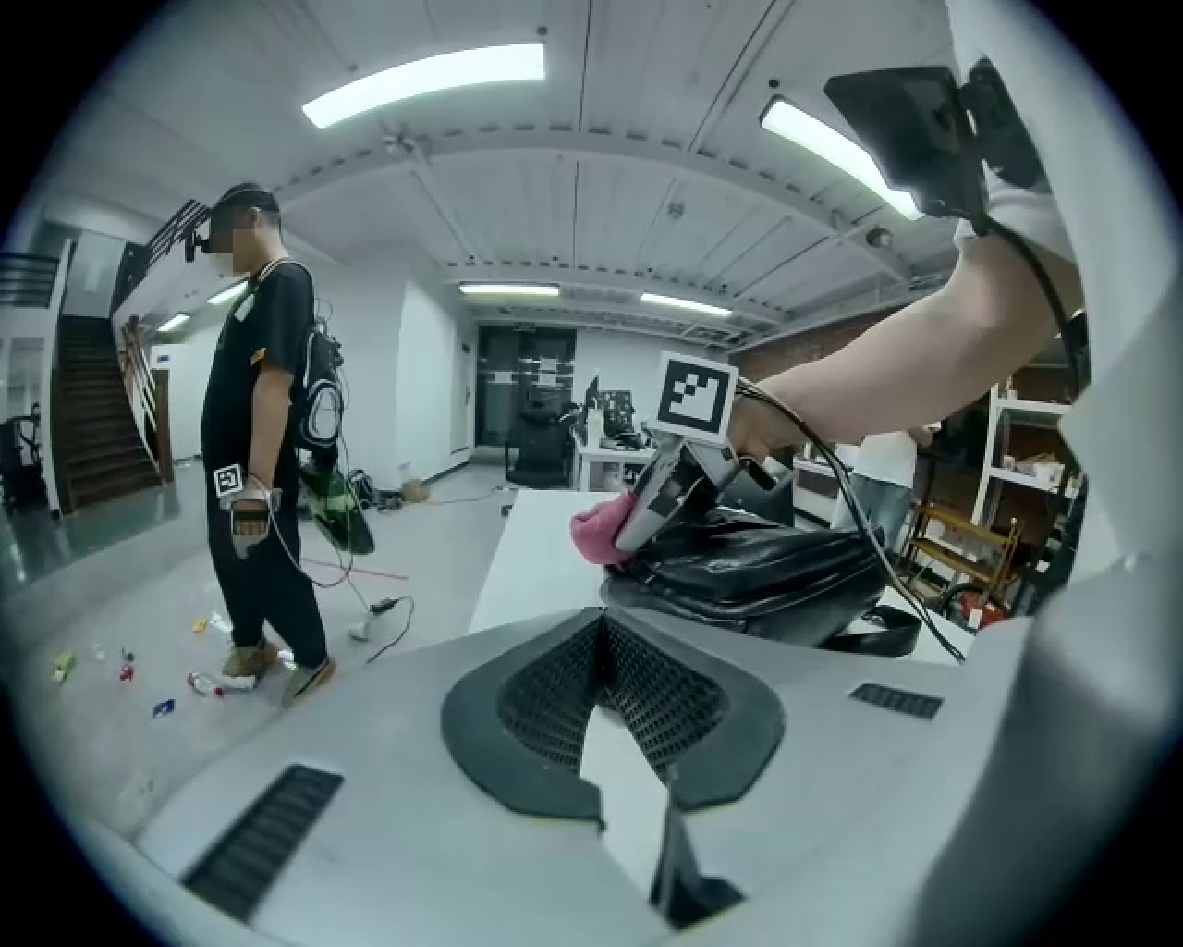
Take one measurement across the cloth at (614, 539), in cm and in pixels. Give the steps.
True size ≈ 5.9 cm
Opposite edges: (597, 506), (624, 559)
Size in the image = √((624 - 597)² + (559 - 506)²) = 59 px
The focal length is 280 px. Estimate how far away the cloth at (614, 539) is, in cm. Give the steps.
Depth = focal length × true size / size in the image = 280 × 5.9 / 59 = 28.0 cm
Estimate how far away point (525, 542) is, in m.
0.444
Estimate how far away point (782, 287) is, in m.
2.791
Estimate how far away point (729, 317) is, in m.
3.991
